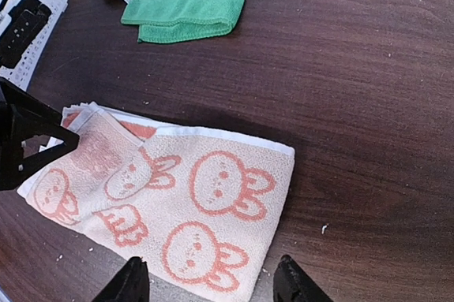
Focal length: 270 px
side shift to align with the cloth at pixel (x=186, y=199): 17 millimetres to the left.
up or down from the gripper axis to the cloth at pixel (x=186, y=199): Down.
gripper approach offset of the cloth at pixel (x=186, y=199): 103 millimetres.
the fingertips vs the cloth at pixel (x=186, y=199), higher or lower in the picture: Lower.
